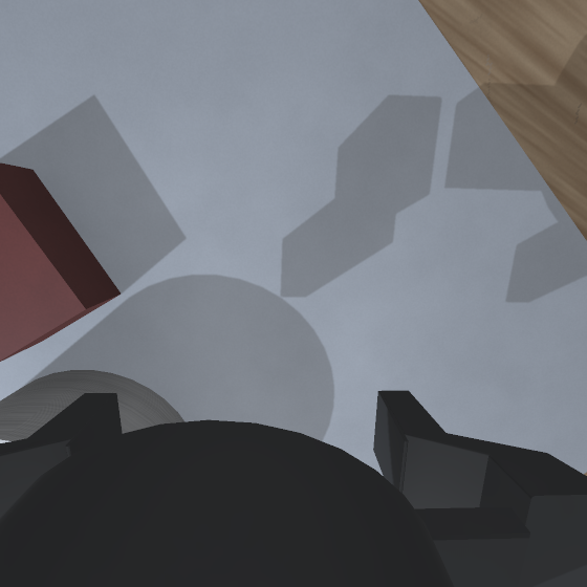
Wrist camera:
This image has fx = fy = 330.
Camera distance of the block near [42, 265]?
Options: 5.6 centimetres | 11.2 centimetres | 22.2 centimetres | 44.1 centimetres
11.2 centimetres
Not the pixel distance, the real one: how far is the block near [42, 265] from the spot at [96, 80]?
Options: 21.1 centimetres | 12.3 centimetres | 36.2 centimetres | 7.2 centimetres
7.2 centimetres
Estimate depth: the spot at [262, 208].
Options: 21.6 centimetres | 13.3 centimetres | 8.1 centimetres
13.3 centimetres
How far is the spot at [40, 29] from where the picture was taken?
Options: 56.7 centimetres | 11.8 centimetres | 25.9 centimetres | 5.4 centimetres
11.8 centimetres
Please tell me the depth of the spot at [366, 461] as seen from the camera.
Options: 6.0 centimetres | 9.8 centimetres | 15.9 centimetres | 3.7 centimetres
15.9 centimetres
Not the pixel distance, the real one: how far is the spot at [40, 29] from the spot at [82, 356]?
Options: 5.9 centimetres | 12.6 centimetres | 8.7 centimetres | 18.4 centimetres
12.6 centimetres
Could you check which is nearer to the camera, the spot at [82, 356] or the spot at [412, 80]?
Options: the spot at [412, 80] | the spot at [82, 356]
the spot at [412, 80]
